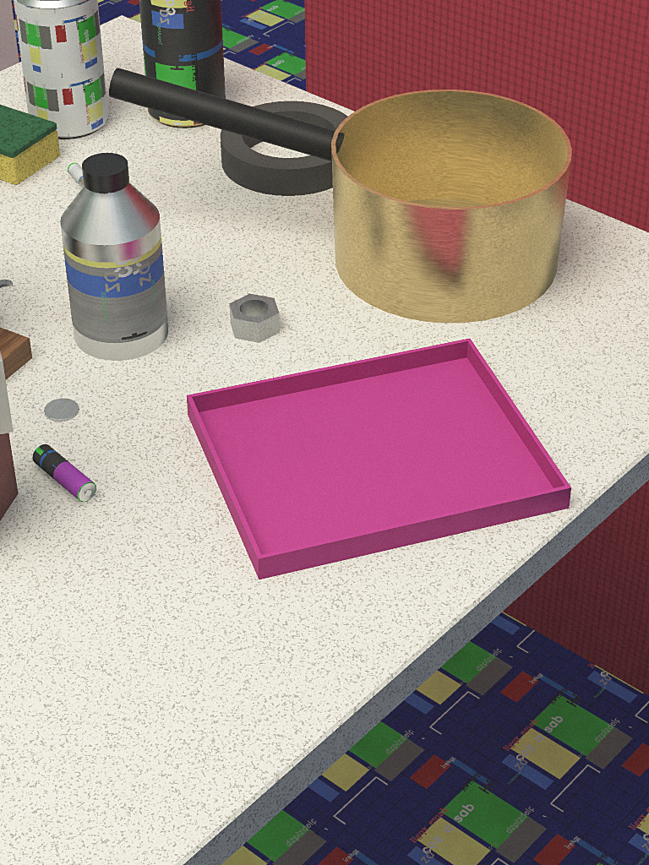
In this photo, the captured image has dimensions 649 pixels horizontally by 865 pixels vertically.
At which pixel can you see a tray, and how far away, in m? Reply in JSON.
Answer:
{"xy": [372, 456], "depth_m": 1.090}

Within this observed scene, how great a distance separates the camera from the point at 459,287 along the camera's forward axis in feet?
3.901

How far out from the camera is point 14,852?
2.809 ft

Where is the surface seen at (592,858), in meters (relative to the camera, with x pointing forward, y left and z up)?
(1.808, -0.283, -0.450)

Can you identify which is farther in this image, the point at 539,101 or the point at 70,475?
the point at 539,101

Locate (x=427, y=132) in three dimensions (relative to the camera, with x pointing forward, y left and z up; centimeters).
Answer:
(129.6, -7.8, 22.7)

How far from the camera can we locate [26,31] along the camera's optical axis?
4.458 feet

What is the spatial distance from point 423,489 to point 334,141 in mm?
292

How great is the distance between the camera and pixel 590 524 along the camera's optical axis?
42.30 inches

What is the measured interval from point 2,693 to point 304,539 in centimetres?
20.4

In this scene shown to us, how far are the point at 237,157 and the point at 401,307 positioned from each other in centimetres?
22.2

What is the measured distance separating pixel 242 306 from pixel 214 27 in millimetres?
302

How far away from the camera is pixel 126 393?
3.766 ft

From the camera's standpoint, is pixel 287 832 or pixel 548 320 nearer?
pixel 548 320

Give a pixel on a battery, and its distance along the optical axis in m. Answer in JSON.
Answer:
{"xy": [64, 472], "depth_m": 1.063}

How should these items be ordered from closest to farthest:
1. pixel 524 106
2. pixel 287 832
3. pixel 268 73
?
pixel 524 106, pixel 287 832, pixel 268 73

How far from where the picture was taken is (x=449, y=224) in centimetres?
115.5

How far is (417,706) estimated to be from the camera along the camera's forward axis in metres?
1.975

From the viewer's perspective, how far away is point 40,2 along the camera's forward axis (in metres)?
1.339
